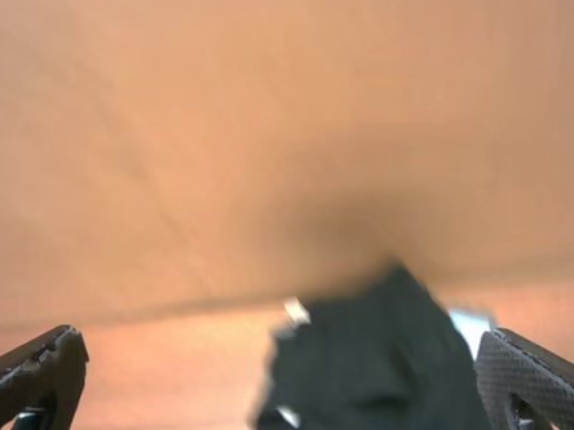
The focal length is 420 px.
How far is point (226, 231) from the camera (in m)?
0.534
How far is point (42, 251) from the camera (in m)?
0.542
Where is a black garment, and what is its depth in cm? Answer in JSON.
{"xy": [371, 367], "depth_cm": 40.1}
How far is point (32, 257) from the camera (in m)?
0.550
